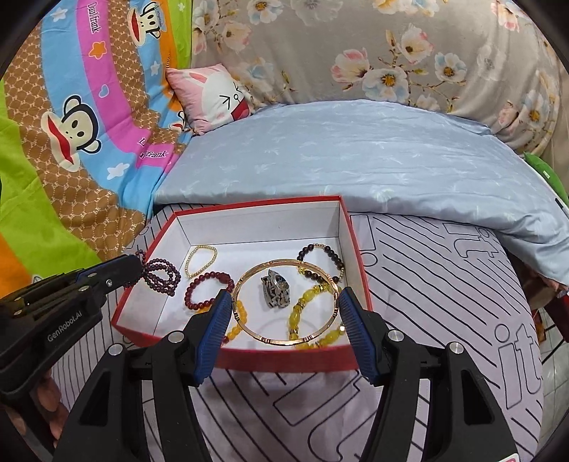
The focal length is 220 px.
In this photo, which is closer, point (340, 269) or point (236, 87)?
point (340, 269)

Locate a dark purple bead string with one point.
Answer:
(162, 275)

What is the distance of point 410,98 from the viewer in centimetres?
75.0

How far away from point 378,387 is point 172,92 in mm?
1073

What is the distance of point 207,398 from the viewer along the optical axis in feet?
0.510

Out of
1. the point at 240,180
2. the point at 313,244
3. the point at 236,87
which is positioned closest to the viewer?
the point at 313,244

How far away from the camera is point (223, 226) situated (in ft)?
0.962

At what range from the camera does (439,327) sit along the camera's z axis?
0.172 meters

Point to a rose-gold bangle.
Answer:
(285, 341)

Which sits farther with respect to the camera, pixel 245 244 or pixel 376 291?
pixel 245 244

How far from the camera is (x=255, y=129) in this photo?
26.50 inches

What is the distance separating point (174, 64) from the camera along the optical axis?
0.622 meters

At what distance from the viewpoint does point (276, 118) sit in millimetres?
790

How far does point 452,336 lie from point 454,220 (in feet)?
0.670

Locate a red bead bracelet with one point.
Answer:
[205, 290]

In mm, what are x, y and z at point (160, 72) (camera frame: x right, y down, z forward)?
(-475, -636, 555)

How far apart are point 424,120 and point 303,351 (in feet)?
3.059

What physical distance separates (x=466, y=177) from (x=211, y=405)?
0.567 m

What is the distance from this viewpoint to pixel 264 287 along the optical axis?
241 millimetres

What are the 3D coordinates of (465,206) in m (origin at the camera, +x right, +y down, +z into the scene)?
(0.292, -0.053, 0.267)
